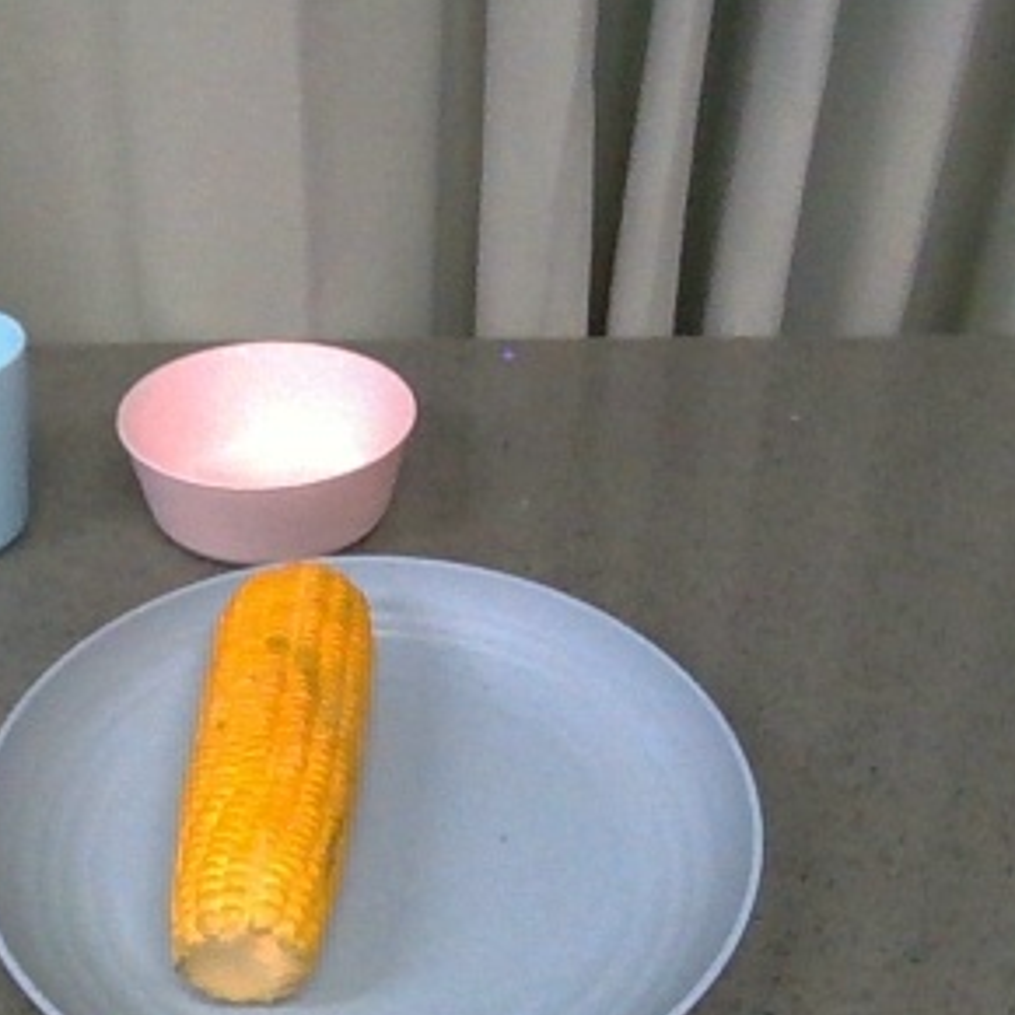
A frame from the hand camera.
<question>Looking at the picture, what's the actual width of the corn at (267, 789) in cm? Return JSON.</question>
<answer>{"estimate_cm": 4.7}</answer>
<question>I want to know how far the corn at (267, 789) is from the plate at (558, 831). Measure in cm. Return JSON.</question>
<answer>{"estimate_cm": 9.7}</answer>
<question>What is the distance between the camera and the corn at (267, 789) in cm? Return JSON.</question>
<answer>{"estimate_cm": 37.5}</answer>
<question>Work out how far the plate at (558, 831) is from the camera's viewpoint. Measure in cm. Return JSON.</question>
<answer>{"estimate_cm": 41.8}</answer>
